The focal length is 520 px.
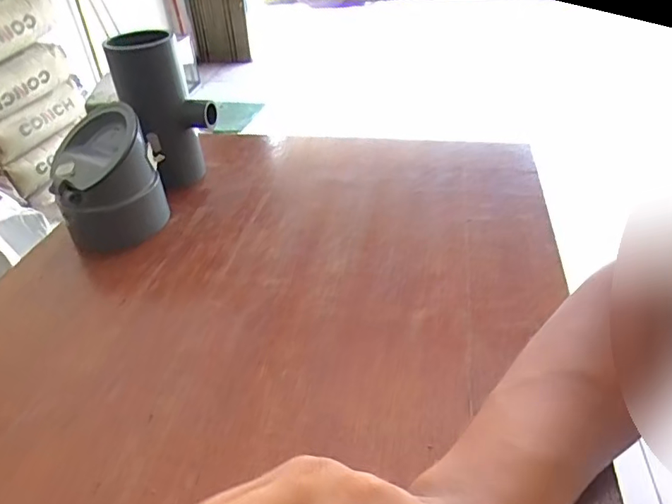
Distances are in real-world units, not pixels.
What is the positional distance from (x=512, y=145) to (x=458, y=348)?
326 millimetres

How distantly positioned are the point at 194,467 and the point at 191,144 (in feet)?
1.22

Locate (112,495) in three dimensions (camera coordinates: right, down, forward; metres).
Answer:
(-0.126, 0.137, 0.291)

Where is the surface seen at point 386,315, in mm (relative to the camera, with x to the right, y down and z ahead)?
(38, 48, 388)

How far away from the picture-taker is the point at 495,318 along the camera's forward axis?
0.39m

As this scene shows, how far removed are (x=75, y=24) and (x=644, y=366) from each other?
2634mm

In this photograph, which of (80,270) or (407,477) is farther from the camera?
(80,270)

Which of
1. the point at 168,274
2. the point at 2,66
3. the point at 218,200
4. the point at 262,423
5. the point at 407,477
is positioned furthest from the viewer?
the point at 2,66

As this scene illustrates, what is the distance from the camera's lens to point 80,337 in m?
0.40

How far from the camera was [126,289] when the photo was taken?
443mm

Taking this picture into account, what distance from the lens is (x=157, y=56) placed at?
48.9cm

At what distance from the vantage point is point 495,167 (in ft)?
1.86

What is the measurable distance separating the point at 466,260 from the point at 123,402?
0.28 m

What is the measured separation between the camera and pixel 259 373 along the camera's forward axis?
0.35m

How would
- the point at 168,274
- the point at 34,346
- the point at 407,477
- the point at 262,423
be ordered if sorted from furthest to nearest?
the point at 168,274
the point at 34,346
the point at 262,423
the point at 407,477

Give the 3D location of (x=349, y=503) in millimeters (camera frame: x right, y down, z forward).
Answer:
(4, 72, 148)

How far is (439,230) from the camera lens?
0.47 m

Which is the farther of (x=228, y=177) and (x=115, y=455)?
(x=228, y=177)

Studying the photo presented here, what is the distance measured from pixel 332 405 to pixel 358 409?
0.67 inches

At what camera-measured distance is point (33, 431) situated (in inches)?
12.81

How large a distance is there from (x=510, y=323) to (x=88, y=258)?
37.8 cm

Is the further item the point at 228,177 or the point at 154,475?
the point at 228,177

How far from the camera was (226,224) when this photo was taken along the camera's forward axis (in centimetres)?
50.5
